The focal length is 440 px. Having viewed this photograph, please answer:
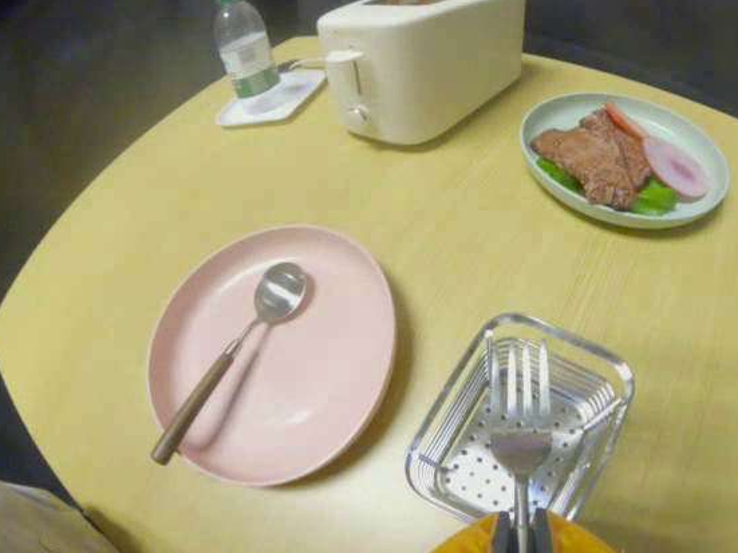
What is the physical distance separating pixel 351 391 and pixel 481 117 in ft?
1.165

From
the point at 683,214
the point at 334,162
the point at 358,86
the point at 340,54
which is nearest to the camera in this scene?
the point at 683,214

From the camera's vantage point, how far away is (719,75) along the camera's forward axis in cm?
40.6

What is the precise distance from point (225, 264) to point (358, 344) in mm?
150

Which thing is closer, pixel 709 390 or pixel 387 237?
pixel 709 390

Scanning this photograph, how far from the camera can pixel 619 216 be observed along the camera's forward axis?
11.72 inches

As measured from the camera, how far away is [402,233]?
377mm

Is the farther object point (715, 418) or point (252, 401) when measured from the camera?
point (252, 401)

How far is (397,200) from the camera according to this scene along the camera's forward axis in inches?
15.80

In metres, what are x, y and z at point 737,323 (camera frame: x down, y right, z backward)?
(0.032, 0.275, -0.245)

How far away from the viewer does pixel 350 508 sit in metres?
0.262

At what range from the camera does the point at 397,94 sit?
1.218 feet

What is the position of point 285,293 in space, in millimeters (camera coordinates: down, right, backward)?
(14, -68, -351)

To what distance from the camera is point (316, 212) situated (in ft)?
1.377

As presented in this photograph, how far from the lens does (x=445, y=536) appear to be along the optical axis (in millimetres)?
232

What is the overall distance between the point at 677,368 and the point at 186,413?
35.2cm

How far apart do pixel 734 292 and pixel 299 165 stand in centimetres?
44.8
